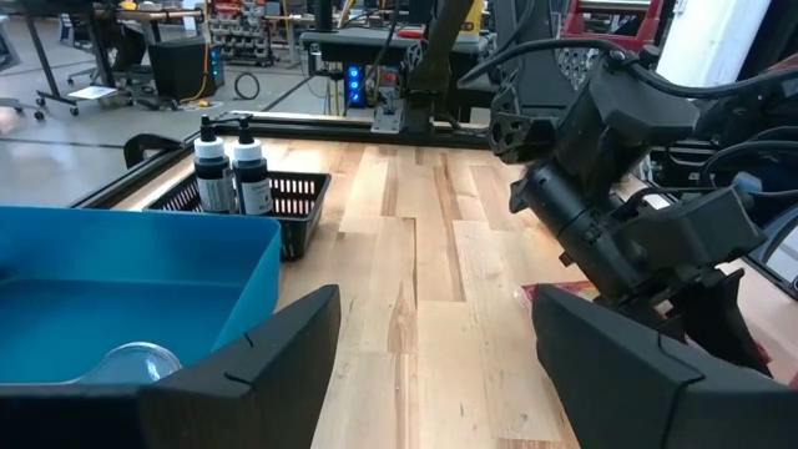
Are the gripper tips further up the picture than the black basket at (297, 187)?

No.

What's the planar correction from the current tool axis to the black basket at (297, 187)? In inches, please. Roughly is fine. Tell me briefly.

Go 5 in left and 2 in down.

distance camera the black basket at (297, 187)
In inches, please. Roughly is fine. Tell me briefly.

The black basket is at a depth of 18 in.

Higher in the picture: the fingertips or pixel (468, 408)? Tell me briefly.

The fingertips are higher in the picture.

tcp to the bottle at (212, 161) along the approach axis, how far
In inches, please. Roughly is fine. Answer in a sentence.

In the pointing direction, the distance still to close between the jaws and the bottle at (212, 161) is 12 in.

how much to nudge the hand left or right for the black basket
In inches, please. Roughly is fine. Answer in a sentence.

The left/right gap between the gripper fingers and the black basket measures 5 in left.

